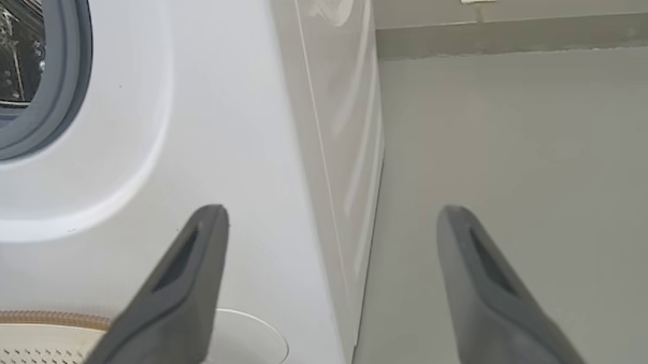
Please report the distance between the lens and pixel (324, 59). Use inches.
About 16 in.
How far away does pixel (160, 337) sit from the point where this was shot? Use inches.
Maybe 3 in.
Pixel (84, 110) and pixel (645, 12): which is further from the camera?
Pixel (645, 12) is deeper.
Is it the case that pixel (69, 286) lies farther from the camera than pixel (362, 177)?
no
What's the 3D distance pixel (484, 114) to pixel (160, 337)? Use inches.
I get 35 in.
